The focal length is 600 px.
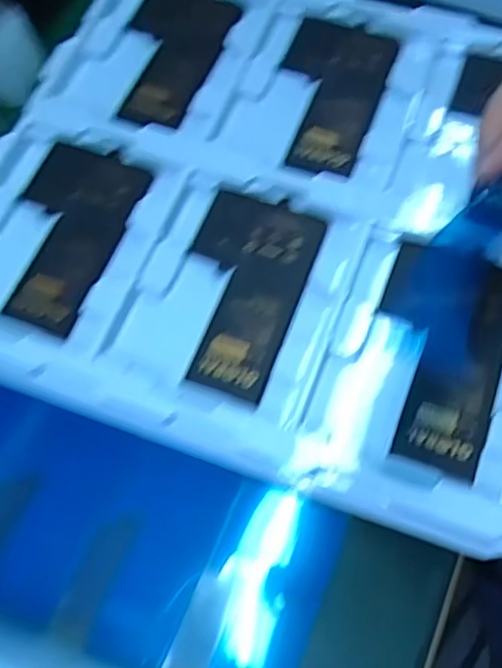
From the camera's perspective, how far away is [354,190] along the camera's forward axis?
0.315 m

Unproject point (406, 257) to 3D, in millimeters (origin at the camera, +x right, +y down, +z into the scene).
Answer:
(80, -39, 305)

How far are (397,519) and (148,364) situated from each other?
0.138 meters

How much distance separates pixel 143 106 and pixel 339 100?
0.376ft

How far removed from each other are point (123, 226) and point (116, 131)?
0.211ft

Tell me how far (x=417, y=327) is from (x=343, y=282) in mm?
43

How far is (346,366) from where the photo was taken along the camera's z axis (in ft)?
0.937

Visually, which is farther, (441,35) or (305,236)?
(441,35)

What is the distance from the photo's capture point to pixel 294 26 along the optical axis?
36.9 cm

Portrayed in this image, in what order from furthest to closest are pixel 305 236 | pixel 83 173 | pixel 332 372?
pixel 83 173 > pixel 305 236 > pixel 332 372

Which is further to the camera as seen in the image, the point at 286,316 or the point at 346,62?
the point at 346,62

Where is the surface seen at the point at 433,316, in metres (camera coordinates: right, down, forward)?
(0.090, -0.009, 0.292)

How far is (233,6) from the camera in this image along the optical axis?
1.249ft

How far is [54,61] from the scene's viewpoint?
37.2 centimetres

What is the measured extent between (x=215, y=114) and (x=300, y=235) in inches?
3.68

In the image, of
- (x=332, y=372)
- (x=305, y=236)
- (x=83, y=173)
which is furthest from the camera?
(x=83, y=173)

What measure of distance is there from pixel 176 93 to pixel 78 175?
77 mm

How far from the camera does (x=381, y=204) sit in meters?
0.311

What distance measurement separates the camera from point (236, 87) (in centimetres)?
35.5

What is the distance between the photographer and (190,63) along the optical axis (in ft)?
1.220

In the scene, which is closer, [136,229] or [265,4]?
[136,229]

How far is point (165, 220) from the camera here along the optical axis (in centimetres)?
32.6

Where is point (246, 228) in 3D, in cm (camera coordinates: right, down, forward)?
(-0.2, -5.6, 32.1)
